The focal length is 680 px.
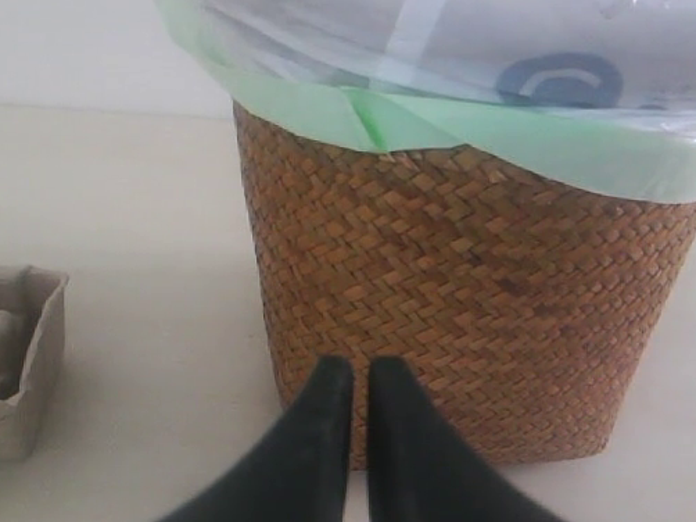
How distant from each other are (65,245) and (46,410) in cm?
13.1

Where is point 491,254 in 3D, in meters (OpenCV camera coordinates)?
(0.042, -0.002, 0.197)

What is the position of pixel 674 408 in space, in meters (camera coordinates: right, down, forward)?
(0.153, 0.069, 0.320)

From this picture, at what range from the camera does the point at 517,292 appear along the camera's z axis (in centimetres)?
20.5

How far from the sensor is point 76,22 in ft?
1.647

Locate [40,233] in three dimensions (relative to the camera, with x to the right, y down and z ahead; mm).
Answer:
(-178, -16, 406)

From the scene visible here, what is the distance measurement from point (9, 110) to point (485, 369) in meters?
0.478

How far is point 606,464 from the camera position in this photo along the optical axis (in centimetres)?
29.0

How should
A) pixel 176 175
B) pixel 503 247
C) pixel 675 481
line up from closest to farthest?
pixel 503 247 → pixel 675 481 → pixel 176 175

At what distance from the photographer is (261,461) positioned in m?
0.082

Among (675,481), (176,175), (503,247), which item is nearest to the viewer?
(503,247)

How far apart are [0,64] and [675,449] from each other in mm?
515

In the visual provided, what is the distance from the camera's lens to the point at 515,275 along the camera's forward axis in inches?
7.94

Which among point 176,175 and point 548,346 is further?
point 176,175

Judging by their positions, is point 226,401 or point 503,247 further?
point 226,401

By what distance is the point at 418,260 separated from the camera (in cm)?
19.8

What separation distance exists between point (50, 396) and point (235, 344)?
8.3cm

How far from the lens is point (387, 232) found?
7.65 inches

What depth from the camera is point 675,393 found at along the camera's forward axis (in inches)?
12.90

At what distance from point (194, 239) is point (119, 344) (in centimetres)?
9.9

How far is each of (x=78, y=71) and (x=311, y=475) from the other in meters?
0.523

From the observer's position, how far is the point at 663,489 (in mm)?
281

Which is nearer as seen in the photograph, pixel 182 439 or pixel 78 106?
pixel 182 439
